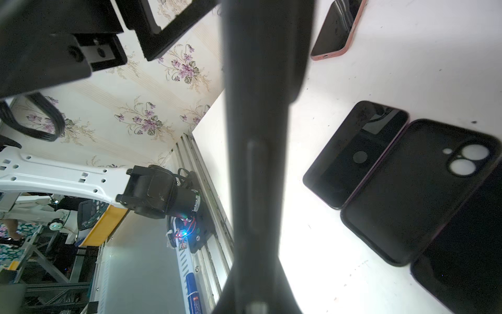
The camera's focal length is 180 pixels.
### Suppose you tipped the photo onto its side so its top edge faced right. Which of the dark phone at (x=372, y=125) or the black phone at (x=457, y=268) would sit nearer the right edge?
the dark phone

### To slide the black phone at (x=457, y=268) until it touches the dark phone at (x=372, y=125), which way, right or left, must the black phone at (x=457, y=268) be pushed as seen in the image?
left

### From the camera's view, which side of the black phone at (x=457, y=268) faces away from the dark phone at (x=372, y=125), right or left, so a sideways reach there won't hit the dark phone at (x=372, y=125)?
right

